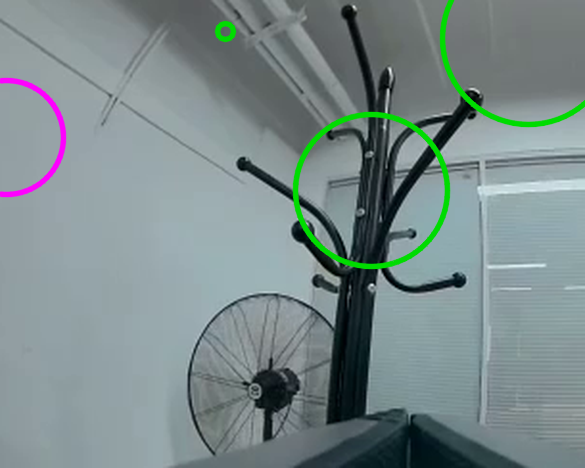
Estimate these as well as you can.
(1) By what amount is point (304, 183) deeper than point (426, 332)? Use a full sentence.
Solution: With point (426, 332) set to zero depth, point (304, 183) sits at 3.2 ft.
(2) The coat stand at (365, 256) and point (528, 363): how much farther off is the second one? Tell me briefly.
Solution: Depth-wise, point (528, 363) exceeds the coat stand at (365, 256) by 2.0 ft.
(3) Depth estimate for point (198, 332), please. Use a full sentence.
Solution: Relative to the camera, point (198, 332) sits at a depth of 5.0 ft.
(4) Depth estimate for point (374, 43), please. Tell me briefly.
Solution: The camera depth at point (374, 43) is 7.0 ft.
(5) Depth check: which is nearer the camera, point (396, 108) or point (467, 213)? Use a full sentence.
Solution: Between point (396, 108) and point (467, 213), the one closer to the camera is point (467, 213).
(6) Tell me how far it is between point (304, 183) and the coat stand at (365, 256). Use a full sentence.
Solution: Measured point to point, point (304, 183) and the coat stand at (365, 256) are 6.6 ft apart.
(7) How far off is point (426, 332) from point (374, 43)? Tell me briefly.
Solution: From point (374, 43) to point (426, 332) it is 7.3 ft.
